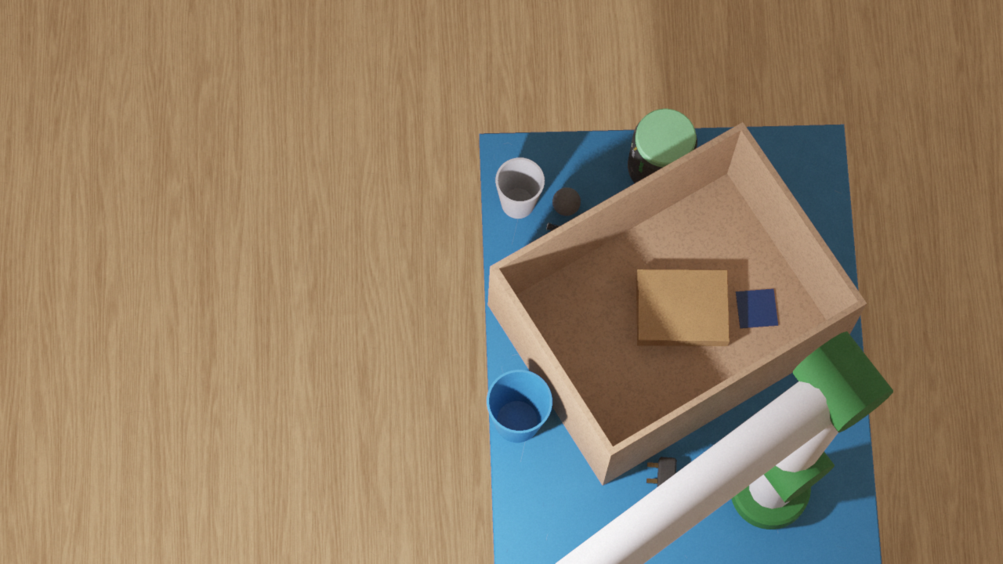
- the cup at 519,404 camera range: 3.30 m
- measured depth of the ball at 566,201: 3.35 m
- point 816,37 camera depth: 4.24 m
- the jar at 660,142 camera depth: 3.30 m
